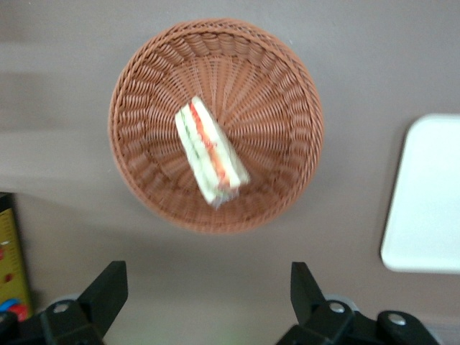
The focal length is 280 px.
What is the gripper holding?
Nothing

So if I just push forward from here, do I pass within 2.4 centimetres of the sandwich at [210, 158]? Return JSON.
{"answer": false}

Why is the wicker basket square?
The wicker basket isn't square; it's round.

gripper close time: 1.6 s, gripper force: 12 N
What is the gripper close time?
1.6 s

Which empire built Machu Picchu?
The Inca Empire built Machu Picchu in the 15th century.

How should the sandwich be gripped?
Gently, without squashing it

